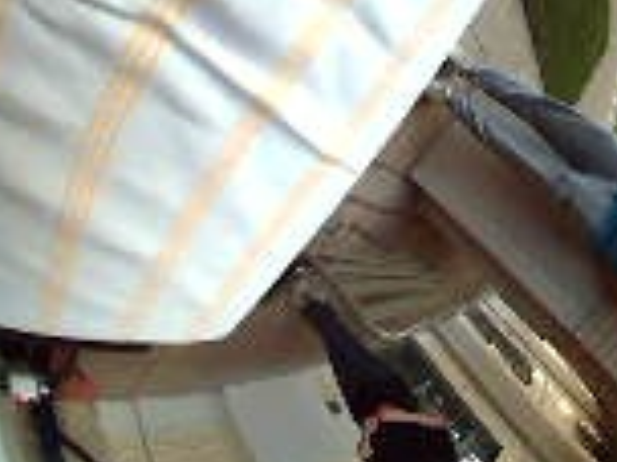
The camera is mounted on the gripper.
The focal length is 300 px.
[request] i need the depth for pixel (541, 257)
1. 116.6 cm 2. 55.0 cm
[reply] 1.
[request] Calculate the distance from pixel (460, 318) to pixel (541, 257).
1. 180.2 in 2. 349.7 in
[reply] 1.
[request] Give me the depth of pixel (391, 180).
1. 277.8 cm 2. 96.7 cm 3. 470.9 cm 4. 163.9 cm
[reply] 4.
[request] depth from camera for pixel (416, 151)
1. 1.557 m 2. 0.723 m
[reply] 1.
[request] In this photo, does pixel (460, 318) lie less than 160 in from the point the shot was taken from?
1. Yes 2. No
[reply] 2.
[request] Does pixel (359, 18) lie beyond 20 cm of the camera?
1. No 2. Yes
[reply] 1.
